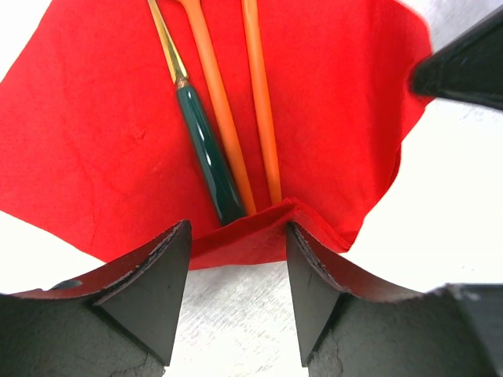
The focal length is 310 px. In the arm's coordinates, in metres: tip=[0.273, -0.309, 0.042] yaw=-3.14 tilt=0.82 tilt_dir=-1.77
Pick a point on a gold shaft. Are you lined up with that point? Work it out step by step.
Gold shaft: at (177, 68)
Going straight down, the gripper lands at: (238, 226)
Offset right in the image ≈ -0.029 m
Offset up in the image ≈ 0.078 m
Image right, in the arm's axes = (cos(yaw), sin(yaw)) = (cos(-3.14), sin(-3.14)) = (-1.000, -0.002)
Image up, in the arm's axes = (-sin(yaw), cos(yaw)) = (0.002, -1.000)
Move = offset right × image right + offset up × image up = -0.029 × (-1.000, -0.002) + 0.078 × (0.002, -1.000) = (0.029, -0.078) m
New position = tip + move = (0.273, -0.309) + (0.029, -0.078) = (0.302, -0.387) m
Length of the move = √(0.029² + (-0.078)²) = 0.083 m
Lined up (within 0.02 m)? 0.083 ≥ 0.02, so no
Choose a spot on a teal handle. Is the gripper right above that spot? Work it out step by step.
Teal handle: at (224, 192)
Going straight down, the gripper lands at: (238, 226)
Offset right in the image ≈ -0.005 m
Offset up in the image ≈ 0.016 m
Image right, in the arm's axes = (cos(yaw), sin(yaw)) = (cos(-3.14), sin(-3.14)) = (-1.000, -0.002)
Image up, in the arm's axes = (-sin(yaw), cos(yaw)) = (0.002, -1.000)
Move = offset right × image right + offset up × image up = -0.005 × (-1.000, -0.002) + 0.016 × (0.002, -1.000) = (0.005, -0.016) m
New position = tip + move = (0.273, -0.309) + (0.005, -0.016) = (0.278, -0.325) m
Length of the move = √(0.005² + (-0.016)²) = 0.017 m
Lined up (within 0.02 m)? 0.017 < 0.02, so yes
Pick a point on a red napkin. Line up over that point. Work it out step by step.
Red napkin: at (100, 169)
Going straight down, the gripper lands at: (238, 226)
Offset right in the image ≈ -0.068 m
Offset up in the image ≈ 0.027 m
Image right, in the arm's axes = (cos(yaw), sin(yaw)) = (cos(-3.14), sin(-3.14)) = (-1.000, -0.002)
Image up, in the arm's axes = (-sin(yaw), cos(yaw)) = (0.002, -1.000)
Move = offset right × image right + offset up × image up = -0.068 × (-1.000, -0.002) + 0.027 × (0.002, -1.000) = (0.068, -0.027) m
New position = tip + move = (0.273, -0.309) + (0.068, -0.027) = (0.341, -0.336) m
Length of the move = √(0.068² + (-0.027)²) = 0.073 m
Already lined up (within 0.02 m)? 0.073 ≥ 0.02, so no
